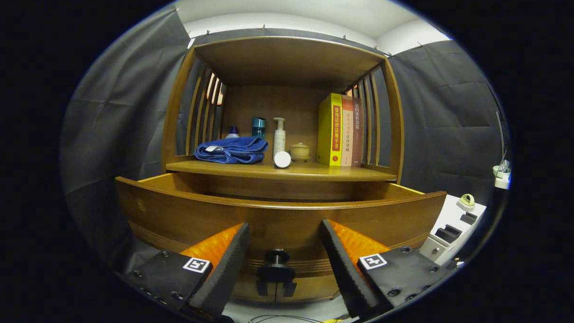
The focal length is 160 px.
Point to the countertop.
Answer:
(241, 169)

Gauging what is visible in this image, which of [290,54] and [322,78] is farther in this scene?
[322,78]

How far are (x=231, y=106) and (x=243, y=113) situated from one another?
0.070m

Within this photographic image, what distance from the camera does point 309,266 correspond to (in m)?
0.152

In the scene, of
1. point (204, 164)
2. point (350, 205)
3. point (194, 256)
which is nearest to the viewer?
point (194, 256)

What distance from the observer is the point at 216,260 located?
0.078m

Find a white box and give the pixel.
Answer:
(454, 227)

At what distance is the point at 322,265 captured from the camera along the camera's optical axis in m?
0.153

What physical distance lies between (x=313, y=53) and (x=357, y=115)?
0.912ft

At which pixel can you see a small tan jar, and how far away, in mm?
(300,152), 572 mm

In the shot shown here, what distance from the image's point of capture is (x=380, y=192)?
324 mm

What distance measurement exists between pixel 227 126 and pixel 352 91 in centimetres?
56.5

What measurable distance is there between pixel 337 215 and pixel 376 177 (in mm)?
210

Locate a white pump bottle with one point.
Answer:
[279,136]

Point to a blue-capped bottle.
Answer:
[231,132]

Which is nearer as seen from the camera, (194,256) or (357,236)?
(194,256)

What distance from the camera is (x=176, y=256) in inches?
2.47

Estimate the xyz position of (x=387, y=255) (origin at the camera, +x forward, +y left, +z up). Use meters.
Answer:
(0.065, -0.064, -0.068)

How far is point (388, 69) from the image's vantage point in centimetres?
27.9

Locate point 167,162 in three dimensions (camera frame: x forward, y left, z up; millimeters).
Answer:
(292, 282, -2)

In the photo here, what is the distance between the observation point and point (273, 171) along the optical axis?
1.077 ft

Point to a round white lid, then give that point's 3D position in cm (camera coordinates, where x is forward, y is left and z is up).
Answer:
(282, 159), at (38.7, 1.0, 0.5)

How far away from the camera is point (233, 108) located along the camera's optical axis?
2.107ft
